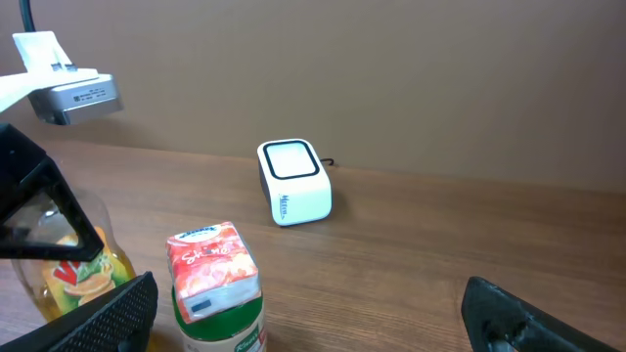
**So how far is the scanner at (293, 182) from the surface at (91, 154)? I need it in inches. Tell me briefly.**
roughly 20.9 in

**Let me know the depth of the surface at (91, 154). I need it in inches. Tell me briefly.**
That's 27.4 in.

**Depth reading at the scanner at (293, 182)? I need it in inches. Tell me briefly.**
It's 17.4 in away.

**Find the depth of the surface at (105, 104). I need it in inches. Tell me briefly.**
Estimated at 7.9 in.

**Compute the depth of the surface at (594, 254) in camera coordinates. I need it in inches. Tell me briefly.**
15.7 in or so.

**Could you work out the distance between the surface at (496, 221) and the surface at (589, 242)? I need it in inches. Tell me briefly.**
Straight line: 4.3 in.

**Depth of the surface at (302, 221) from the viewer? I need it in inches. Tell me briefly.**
It's roughly 17.9 in from the lens.

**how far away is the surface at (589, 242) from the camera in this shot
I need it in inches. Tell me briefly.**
Looks like 16.5 in.

